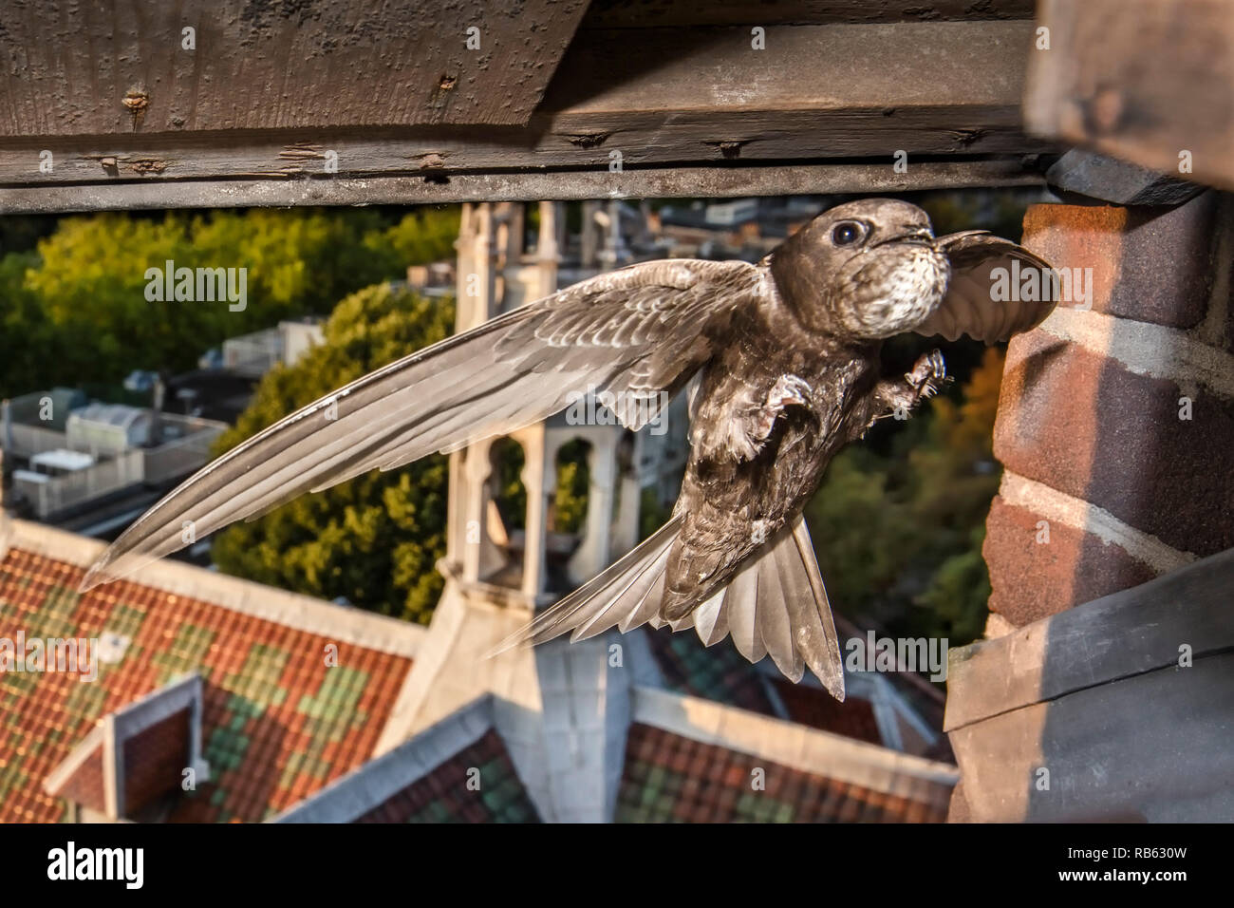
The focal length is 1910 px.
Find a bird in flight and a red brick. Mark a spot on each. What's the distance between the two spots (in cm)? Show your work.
Bird in flight: at (645, 354), depth ≈ 68.6 cm
Red brick: at (1133, 255), depth ≈ 74.8 cm
Gap in the image plane ≈ 19.7 cm
Depth gap = 74.8 - 68.6 = 6.2 cm
Straight-line distance = √(gap in the image plane² + depth gap²) = √(19.7² + 6.2²) = 20.7 cm
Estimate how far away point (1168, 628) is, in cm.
72.7
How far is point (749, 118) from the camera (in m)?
0.658
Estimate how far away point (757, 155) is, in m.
0.684
